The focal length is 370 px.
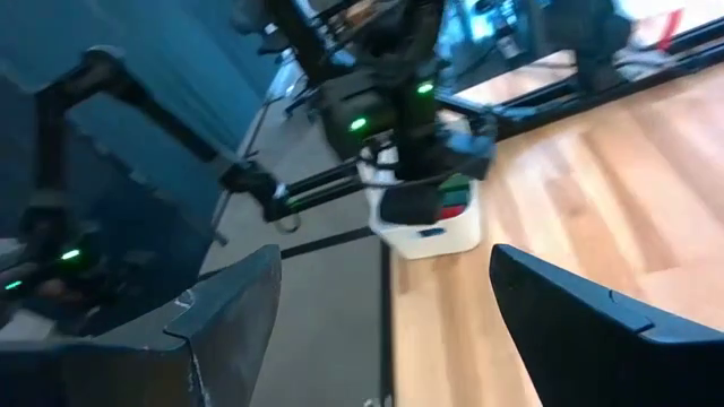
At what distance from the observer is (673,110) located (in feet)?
1.602

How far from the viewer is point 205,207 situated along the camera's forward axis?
8.534 feet

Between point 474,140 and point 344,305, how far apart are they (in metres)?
0.297

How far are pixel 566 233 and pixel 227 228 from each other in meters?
2.409

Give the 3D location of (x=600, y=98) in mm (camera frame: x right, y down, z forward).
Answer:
(362, -155, 548)

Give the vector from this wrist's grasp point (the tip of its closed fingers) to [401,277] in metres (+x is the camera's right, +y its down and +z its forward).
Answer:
(0.048, 0.089, 0.414)

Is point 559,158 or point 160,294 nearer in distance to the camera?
point 559,158

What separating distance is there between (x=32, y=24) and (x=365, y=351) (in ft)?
8.681

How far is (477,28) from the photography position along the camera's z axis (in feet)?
7.739

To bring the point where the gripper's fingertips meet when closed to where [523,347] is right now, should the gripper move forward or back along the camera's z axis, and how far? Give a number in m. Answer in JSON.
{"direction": "back", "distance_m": 0.018}

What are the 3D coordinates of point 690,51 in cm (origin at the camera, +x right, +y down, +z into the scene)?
(46.7, -21.2, 51.3)

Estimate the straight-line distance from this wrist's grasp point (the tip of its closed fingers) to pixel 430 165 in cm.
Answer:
30.3

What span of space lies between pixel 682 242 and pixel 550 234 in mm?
126

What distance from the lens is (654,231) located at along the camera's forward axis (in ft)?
1.315

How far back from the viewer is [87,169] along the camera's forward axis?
202.0 cm

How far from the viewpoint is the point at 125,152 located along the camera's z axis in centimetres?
221.9

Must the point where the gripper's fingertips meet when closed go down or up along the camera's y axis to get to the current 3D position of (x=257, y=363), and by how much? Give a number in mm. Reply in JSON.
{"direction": "down", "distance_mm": 20}

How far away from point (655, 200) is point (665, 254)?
7.5cm

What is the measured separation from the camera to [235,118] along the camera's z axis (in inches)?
125.83

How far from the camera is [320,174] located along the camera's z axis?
771 mm

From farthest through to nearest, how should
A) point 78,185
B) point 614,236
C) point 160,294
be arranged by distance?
point 160,294 → point 78,185 → point 614,236

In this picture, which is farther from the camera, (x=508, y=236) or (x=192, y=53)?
(x=192, y=53)

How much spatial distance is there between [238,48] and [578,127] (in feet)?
11.186

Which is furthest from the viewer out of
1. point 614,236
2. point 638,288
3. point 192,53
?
point 192,53

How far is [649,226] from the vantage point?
1.332 ft

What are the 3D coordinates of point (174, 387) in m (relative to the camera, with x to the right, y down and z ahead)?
(-0.027, 0.027, 0.053)

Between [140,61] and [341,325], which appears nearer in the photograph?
[341,325]
